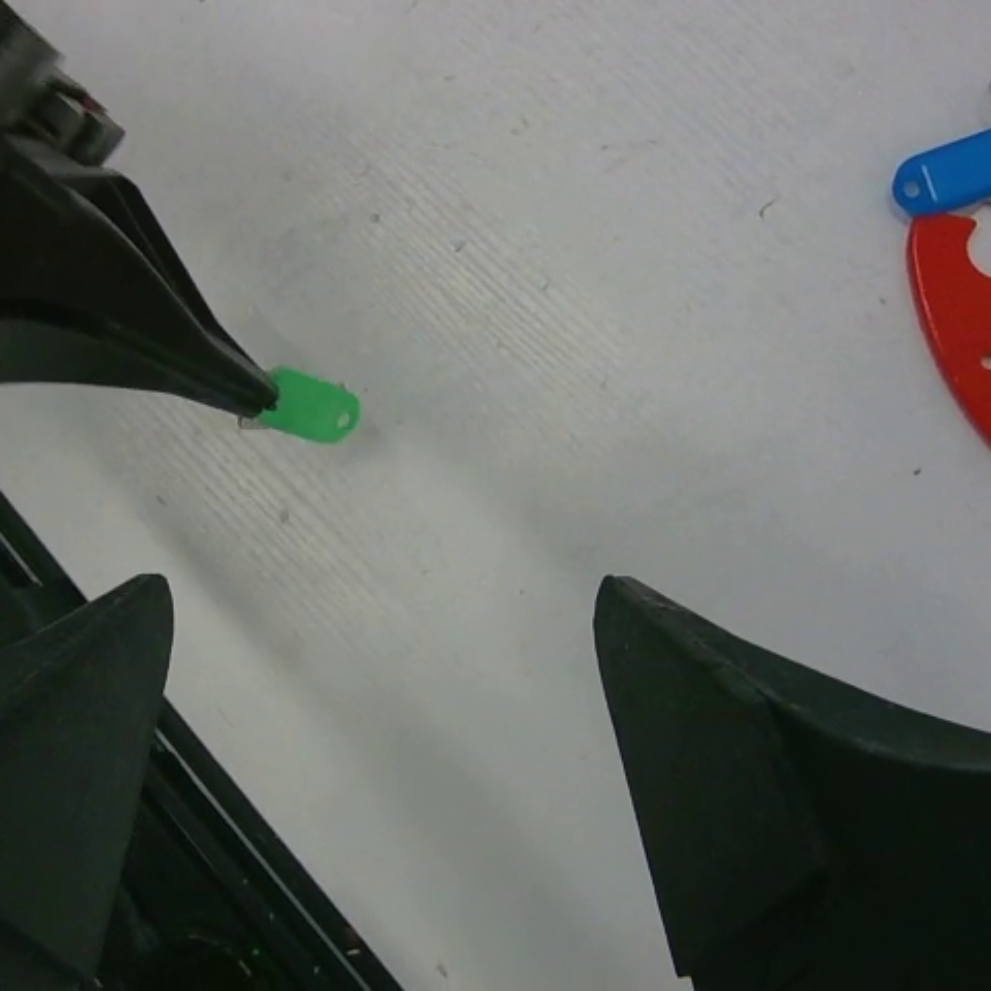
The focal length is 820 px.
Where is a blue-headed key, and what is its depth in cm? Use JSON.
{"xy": [963, 174], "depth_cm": 28.4}
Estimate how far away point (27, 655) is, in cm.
10.4
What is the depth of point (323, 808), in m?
0.33
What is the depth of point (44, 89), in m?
0.17
